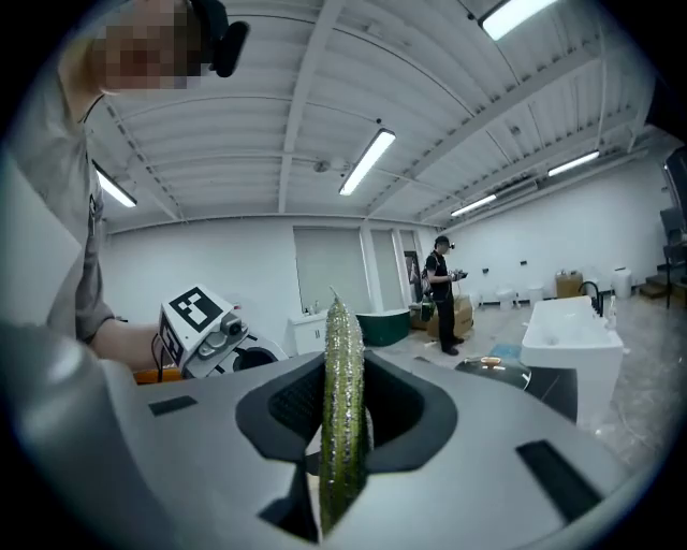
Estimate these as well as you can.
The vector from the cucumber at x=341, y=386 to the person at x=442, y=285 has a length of 2.32 m.
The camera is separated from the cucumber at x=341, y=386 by 0.07 m.
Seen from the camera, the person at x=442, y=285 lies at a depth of 2.01 m.
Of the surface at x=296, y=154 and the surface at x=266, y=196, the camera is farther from the surface at x=266, y=196.
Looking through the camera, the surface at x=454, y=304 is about 2.68 m away.
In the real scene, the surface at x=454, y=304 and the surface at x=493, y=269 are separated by 2.52 m, point to point.
